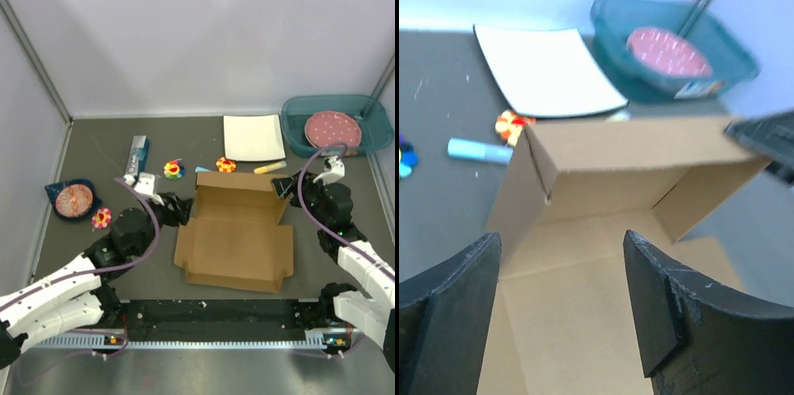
fingertip-to-light blue marker at [479, 150] distance:
300 millimeters
